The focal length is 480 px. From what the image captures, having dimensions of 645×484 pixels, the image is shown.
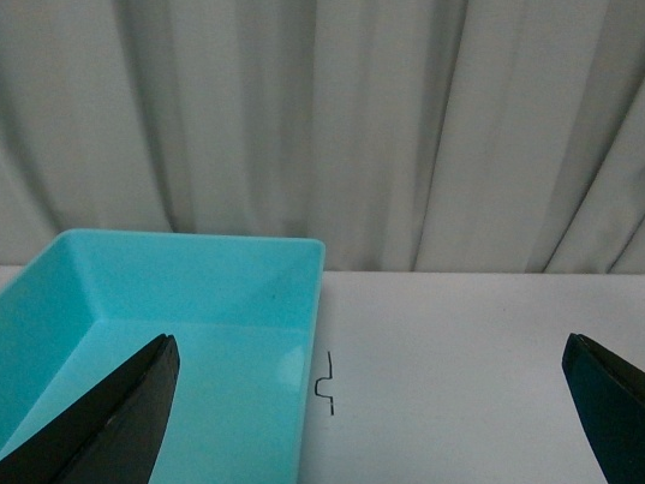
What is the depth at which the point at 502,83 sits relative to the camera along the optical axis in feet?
1.42

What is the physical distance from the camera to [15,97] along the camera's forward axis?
458 mm

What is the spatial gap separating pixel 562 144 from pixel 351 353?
290 mm

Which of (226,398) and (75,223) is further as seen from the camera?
(75,223)

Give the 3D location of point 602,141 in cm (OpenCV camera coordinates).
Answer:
(28.4, -10.2, 48.2)

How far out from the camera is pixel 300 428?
26.6 cm

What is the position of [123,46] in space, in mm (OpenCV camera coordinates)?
(-174, -171, 412)

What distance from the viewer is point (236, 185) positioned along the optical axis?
494 millimetres

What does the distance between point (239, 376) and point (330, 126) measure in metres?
0.25

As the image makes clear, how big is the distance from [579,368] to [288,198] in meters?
0.44

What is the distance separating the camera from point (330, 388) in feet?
1.39

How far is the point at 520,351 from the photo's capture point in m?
0.47

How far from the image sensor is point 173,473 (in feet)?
1.14

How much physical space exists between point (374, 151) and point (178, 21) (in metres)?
0.21

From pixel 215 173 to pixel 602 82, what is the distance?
385 millimetres

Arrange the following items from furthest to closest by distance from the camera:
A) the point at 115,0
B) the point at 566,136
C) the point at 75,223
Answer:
the point at 75,223 → the point at 566,136 → the point at 115,0

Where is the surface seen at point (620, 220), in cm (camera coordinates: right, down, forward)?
(33.0, -2.4, 52.8)

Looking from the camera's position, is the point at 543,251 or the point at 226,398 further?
the point at 543,251

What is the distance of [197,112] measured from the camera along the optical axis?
451 millimetres

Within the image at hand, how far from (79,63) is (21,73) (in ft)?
0.24

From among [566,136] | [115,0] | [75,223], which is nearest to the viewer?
[115,0]

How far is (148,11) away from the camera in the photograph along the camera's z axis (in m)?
0.42

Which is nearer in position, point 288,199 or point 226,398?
point 226,398
